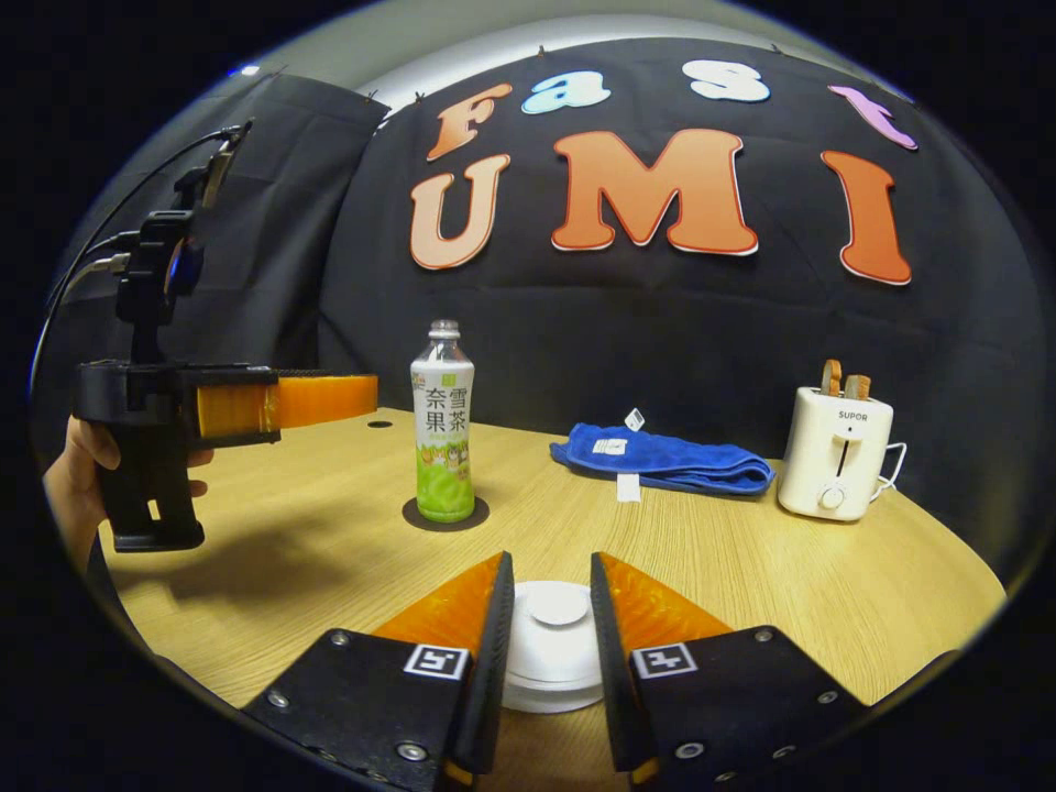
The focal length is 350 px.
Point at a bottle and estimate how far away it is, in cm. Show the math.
Location: (442, 439)
Endpoints: (415, 420), (470, 420)
Size in the image = 470 - 415 = 55 px
True size ≈ 5.0 cm
Distance = focal length * true size / size in the image = 350 * 5.0 / 55 = 31.8 cm
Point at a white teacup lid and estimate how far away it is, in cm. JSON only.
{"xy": [552, 649], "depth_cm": 8.8}
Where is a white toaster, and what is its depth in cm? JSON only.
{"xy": [836, 462], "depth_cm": 28.2}
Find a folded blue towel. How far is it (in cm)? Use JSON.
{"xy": [666, 459], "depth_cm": 46.8}
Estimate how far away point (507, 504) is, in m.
0.377
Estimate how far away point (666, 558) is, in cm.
26.9
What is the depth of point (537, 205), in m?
0.592
